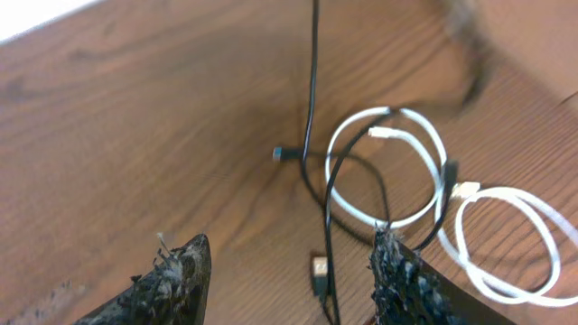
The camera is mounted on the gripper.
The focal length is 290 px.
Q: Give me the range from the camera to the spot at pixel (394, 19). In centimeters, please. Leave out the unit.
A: 33.7
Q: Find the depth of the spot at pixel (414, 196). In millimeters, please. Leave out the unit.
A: 260
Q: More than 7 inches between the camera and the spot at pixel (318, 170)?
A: yes
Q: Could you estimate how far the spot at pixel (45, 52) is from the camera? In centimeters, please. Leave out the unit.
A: 33.1
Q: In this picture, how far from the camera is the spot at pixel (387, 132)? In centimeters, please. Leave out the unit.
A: 28.4
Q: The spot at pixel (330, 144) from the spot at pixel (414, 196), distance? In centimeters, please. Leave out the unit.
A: 8.8
